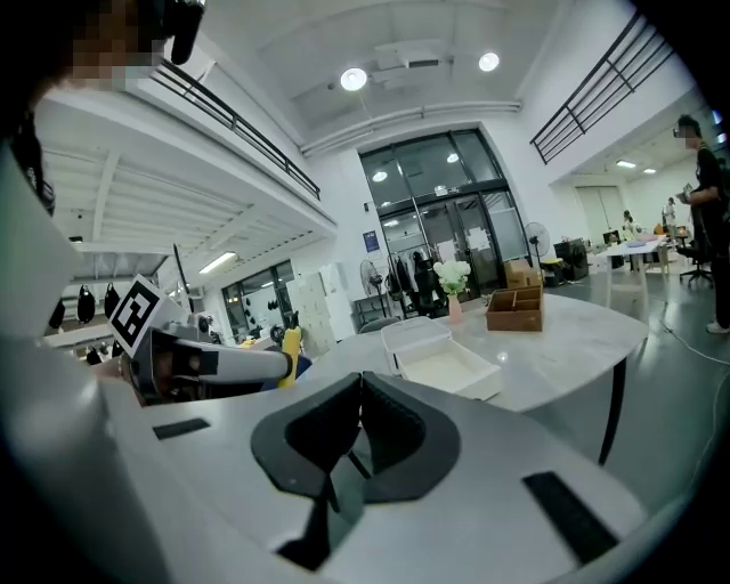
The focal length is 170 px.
Prompt: What's the camera depth reading for the point at (x=449, y=227)? Tell me briefly.
Response: Its depth is about 370 centimetres.

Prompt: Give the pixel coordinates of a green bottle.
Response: The camera can't see the green bottle from here.

Prompt: What is the Euclidean distance between the box near (x=445, y=365) and the point at (x=217, y=372)? Tell me briefly.
Response: ~49 centimetres

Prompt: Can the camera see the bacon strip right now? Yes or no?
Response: no

Prompt: Give the depth of the point at (x=397, y=220) relative to the camera. Tell me briefly.
Response: 394 centimetres from the camera.

